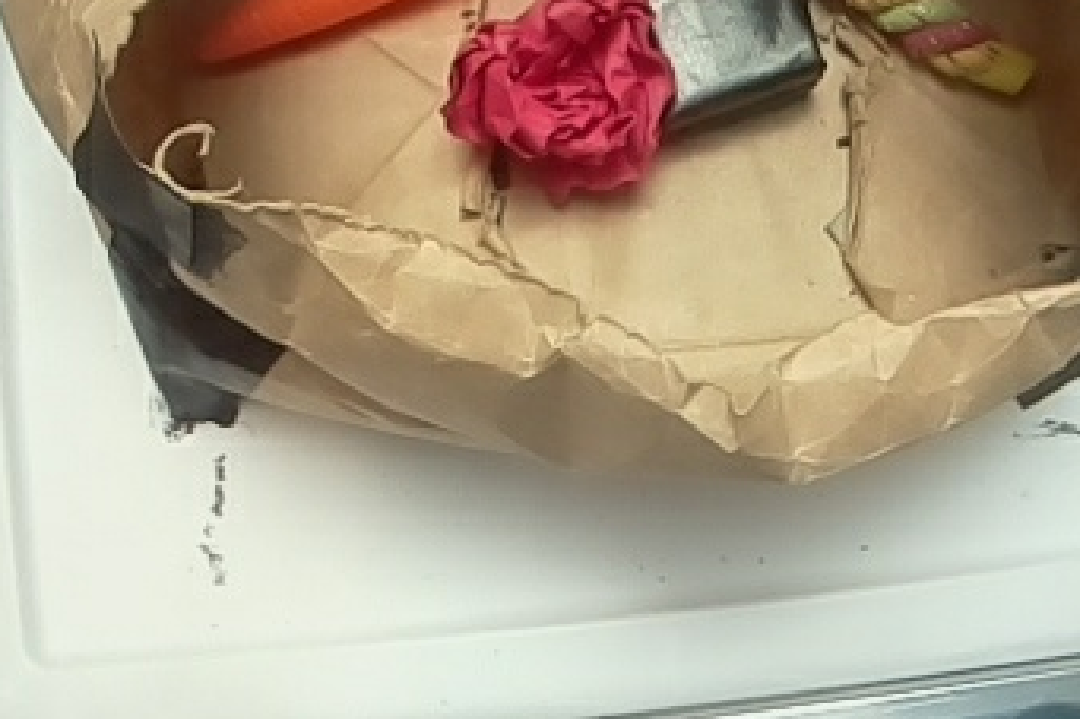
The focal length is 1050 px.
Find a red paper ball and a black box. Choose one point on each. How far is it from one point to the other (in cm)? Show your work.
Red paper ball: pixel (562, 83), depth: about 26.4 cm
Black box: pixel (733, 33), depth: about 27.9 cm
Difference in the image plane: about 5.0 cm
Depth difference = 27.9 - 26.4 = 1.5 cm
Straight-line distance = sqrt(difference in the image plane^2 + depth difference^2) = sqrt(5.0^2 + 1.5^2) = 5.2 cm
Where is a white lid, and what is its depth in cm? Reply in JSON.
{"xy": [631, 565], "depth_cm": 28.2}
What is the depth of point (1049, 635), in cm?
28.0
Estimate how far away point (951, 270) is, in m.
0.291
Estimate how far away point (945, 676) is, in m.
0.279
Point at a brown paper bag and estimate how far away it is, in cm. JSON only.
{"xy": [631, 375], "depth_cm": 18.2}
